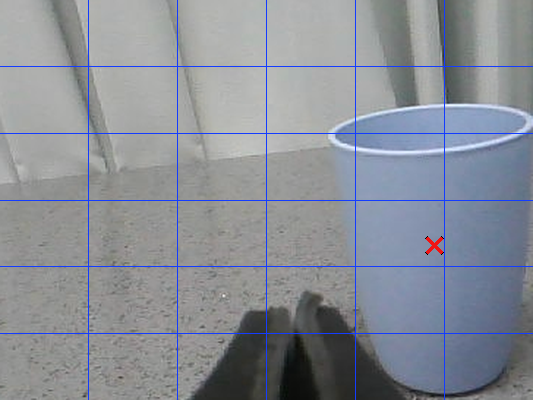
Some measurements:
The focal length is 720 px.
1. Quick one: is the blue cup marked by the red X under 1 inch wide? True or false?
False
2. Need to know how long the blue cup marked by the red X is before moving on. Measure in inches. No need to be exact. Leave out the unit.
5
